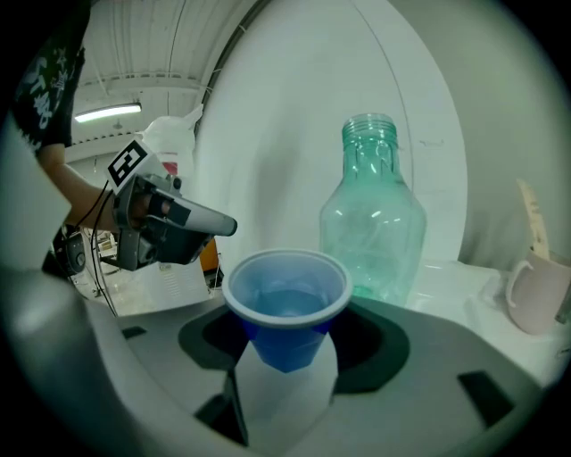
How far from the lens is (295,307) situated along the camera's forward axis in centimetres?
10.2

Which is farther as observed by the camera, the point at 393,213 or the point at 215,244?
the point at 215,244

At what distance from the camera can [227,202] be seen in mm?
892

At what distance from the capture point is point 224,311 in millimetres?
61

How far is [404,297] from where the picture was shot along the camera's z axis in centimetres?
16.4

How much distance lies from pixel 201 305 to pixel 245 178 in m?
0.66

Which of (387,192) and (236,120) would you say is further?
(236,120)

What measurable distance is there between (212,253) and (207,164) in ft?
3.54

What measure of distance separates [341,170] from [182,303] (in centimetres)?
80.6

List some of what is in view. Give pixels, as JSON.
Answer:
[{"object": "green bottle", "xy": [372, 223]}]

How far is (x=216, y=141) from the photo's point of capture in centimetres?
104.3

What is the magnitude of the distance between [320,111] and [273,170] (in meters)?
0.25

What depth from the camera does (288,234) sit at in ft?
1.46

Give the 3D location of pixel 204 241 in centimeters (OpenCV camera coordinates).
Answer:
(-10.3, 1.9, 15.1)

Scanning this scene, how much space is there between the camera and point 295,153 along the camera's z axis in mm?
370

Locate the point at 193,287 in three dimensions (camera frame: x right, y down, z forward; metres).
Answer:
(-0.435, 0.284, 0.515)

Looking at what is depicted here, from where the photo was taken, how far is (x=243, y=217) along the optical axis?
2.358ft
